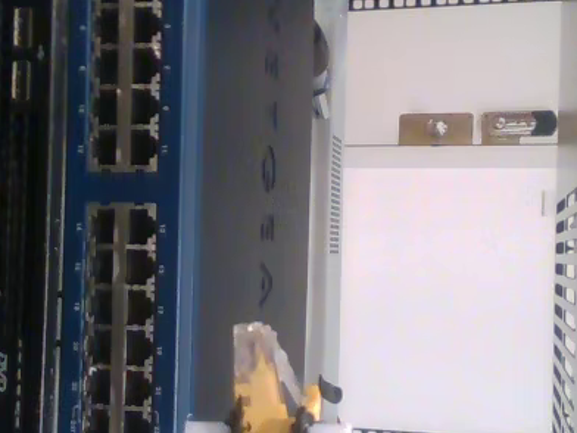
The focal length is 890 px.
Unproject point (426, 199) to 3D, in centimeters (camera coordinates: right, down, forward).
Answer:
(16.4, -2.0, 107.5)

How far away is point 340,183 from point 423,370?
295mm

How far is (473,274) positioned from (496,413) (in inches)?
6.43

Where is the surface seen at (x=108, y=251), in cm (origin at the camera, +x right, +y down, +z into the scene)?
(-6.2, 1.2, 30.8)

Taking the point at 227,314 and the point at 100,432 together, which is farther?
the point at 227,314

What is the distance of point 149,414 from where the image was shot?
11.91 inches

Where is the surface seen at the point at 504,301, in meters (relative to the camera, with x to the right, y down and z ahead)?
(0.252, 0.099, 1.051)

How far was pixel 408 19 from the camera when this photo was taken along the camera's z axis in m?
1.03

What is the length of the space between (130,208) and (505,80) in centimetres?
79.0

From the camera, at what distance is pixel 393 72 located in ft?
3.42

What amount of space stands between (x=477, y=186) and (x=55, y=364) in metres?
0.81

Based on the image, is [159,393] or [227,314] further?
[227,314]

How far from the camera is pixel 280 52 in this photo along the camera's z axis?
43.4 centimetres

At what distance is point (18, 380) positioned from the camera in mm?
301

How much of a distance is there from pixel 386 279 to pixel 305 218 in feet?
1.96

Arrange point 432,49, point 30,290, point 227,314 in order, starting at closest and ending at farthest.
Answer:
point 30,290 < point 227,314 < point 432,49

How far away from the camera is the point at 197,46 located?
1.039 ft

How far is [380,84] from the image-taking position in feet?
3.45

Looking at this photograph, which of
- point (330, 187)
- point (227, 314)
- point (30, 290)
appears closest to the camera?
point (30, 290)

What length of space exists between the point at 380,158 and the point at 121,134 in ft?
2.61

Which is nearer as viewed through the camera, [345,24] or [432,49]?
[345,24]

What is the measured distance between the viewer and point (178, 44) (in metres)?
0.31

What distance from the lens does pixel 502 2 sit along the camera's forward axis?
1.02 meters
